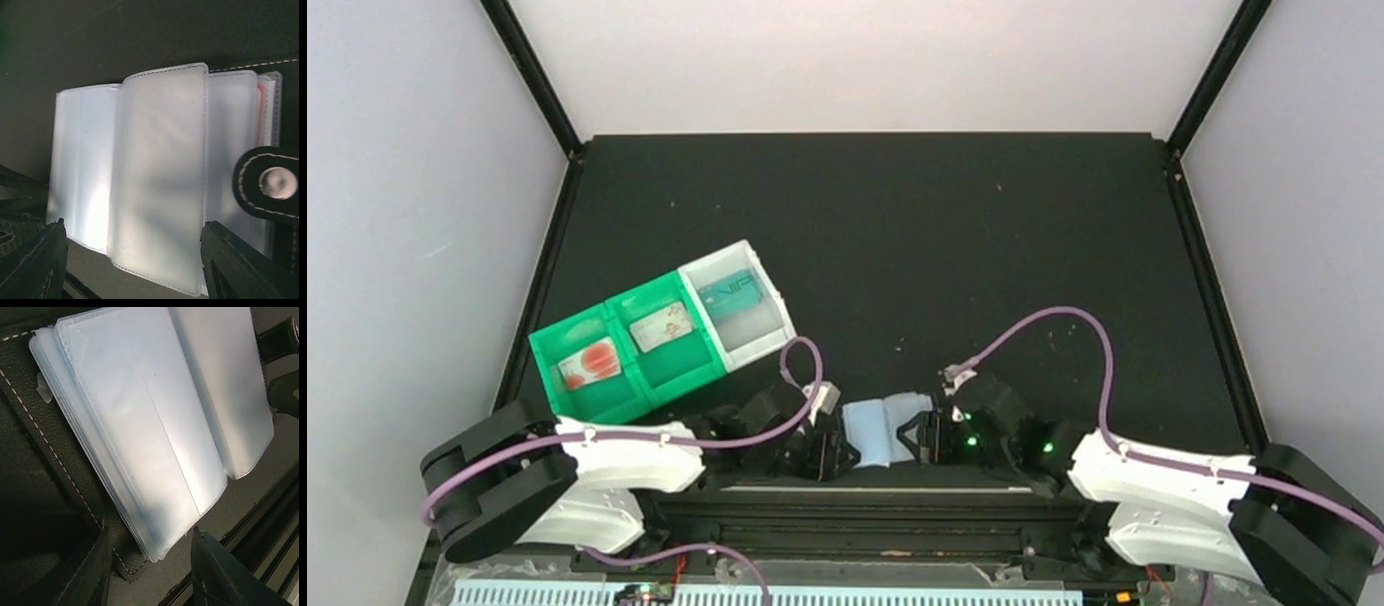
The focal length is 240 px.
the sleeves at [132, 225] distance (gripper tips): 1.0 inches.
